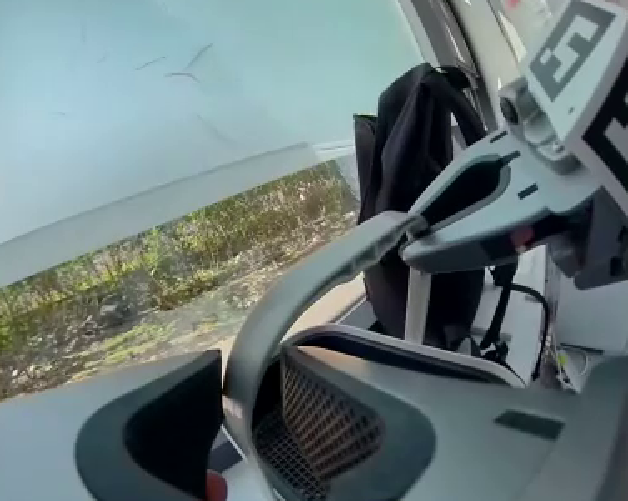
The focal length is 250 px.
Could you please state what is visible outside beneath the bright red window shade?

The shade is pale blue-grey rather than bright red, and vegetation on rough ground is visible beneath it.

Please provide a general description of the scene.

The view shows a gripper beside a curved grey handle, with a partly covered window on the left. Greenery and rough ground are visible outside, and a dark, bag-like item stands near the window. A black-and-white patterned marker appears at the upper right.

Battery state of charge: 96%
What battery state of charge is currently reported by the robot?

It is 96%.

Tell me the distance from the camera to the spot at (402, 19). (Unit: m) No need to be exact. Return JSON.

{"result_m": 0.84}

Estimate the distance that separates the handle located at (287, 303) and the spot at (135, 59). (Unit: m) No need to be exact. Return JSON.

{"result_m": 0.38}

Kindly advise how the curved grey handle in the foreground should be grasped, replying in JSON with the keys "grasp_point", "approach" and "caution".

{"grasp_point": "the middle of the curved bar", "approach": "close the jaws across the narrow width of the bar", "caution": "lift slowly in case the attached object swings or tips"}

